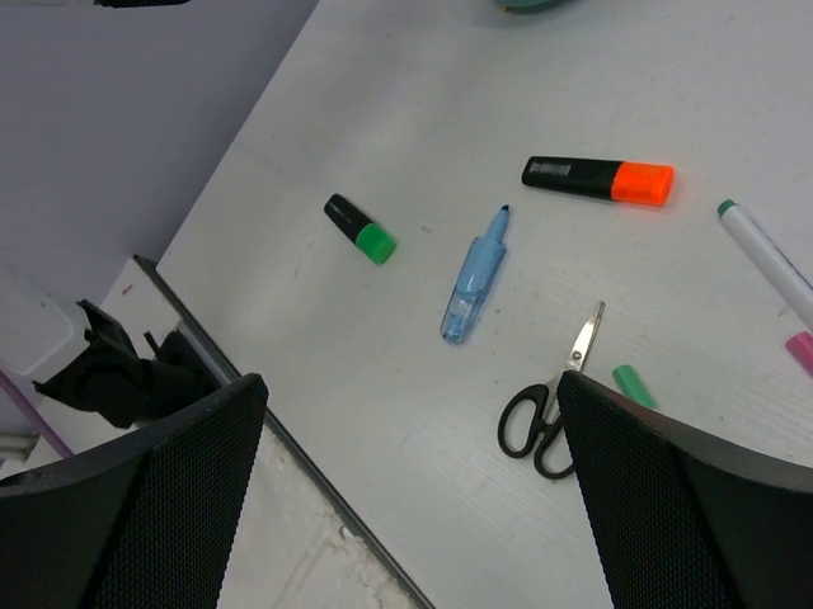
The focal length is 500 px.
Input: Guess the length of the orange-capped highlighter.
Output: 4.1 in
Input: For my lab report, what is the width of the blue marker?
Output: 0.9 in
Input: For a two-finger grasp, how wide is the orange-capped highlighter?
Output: 1.0 in
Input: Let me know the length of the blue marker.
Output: 4.5 in
